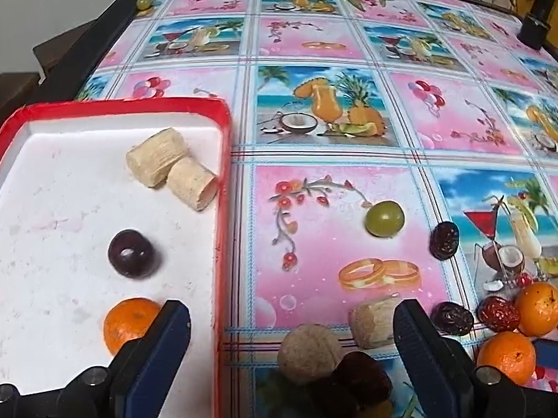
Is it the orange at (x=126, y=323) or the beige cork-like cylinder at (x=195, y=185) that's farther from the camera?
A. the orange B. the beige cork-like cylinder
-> B
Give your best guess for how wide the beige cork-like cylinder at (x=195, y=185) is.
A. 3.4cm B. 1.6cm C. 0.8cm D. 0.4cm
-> A
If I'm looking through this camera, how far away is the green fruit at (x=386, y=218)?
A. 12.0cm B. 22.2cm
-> B
